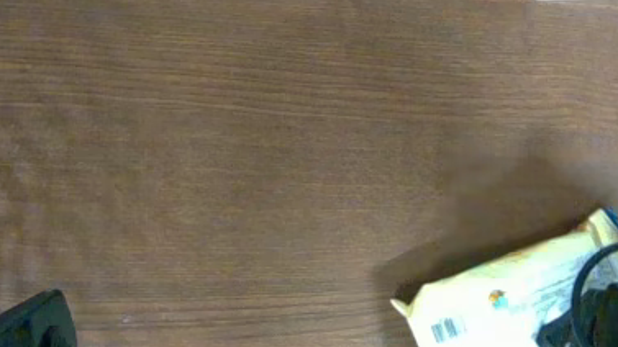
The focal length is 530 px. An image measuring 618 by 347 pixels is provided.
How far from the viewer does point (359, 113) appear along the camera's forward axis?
16.55 inches

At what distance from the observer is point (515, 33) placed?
1.404 feet

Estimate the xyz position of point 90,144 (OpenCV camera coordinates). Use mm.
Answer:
(-163, -22, 408)

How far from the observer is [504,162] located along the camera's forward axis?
16.84 inches

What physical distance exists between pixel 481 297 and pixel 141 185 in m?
0.267

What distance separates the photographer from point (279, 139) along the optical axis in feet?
1.366

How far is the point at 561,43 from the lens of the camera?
1.413 ft

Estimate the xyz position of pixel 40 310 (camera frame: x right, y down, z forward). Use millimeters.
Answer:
(-45, 23, 93)

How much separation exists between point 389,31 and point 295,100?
0.095 metres

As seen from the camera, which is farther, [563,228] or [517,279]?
[563,228]

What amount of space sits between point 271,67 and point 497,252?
0.234 m

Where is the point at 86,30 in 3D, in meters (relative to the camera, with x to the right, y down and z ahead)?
(-0.169, -0.110, 0.408)

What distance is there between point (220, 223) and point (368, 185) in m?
0.117

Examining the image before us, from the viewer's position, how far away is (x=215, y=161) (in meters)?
0.414

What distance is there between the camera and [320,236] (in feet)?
1.373

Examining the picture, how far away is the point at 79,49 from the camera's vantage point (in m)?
0.407

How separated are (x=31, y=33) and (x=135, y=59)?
79 millimetres

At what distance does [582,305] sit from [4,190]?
430 mm

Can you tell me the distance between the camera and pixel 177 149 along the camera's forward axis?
0.412 meters
